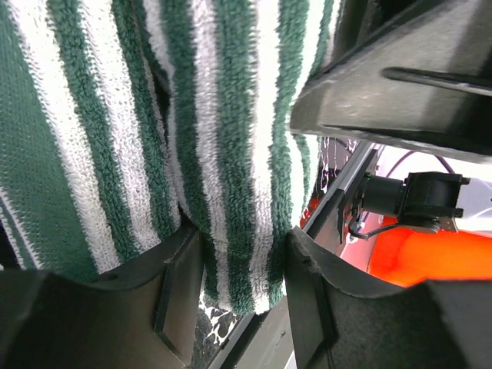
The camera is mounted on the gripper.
how far to the towel located at 222,153 from the fingertips
a: 0.10 meters
b: 0.05 meters
Answer: b
